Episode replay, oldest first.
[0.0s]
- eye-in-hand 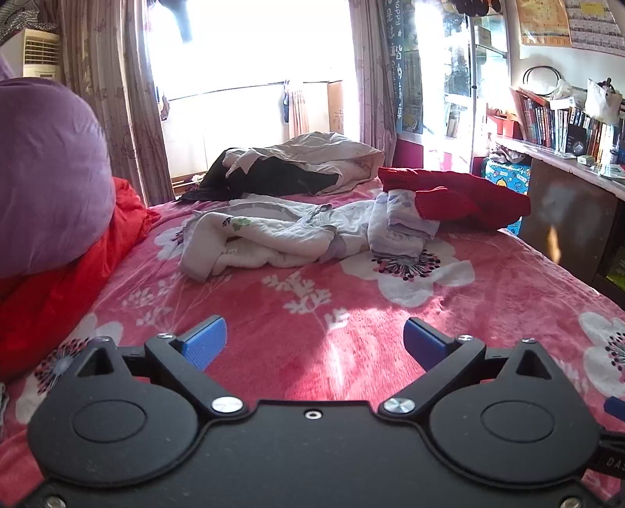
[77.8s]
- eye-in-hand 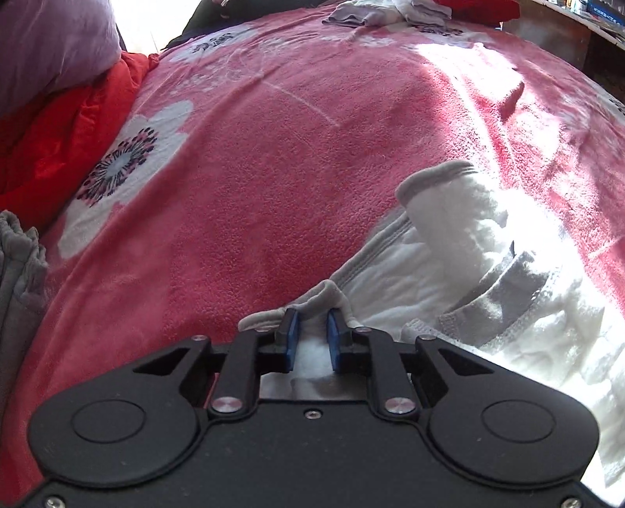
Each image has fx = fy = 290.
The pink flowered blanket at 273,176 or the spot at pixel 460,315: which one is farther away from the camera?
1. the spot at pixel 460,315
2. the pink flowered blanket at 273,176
2. the pink flowered blanket at 273,176
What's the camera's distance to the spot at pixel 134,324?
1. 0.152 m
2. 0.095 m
1. 0.152 m
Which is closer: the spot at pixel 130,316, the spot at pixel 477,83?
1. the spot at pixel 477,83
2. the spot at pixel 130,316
2. the spot at pixel 130,316
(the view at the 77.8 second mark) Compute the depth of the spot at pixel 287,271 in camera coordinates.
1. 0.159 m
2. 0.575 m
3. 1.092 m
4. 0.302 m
1. 0.159 m
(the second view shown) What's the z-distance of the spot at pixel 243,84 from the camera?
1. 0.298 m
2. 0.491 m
1. 0.298 m
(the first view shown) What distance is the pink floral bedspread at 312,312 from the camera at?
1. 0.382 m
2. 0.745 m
1. 0.382 m
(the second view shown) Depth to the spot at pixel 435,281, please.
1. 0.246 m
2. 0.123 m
2. 0.123 m
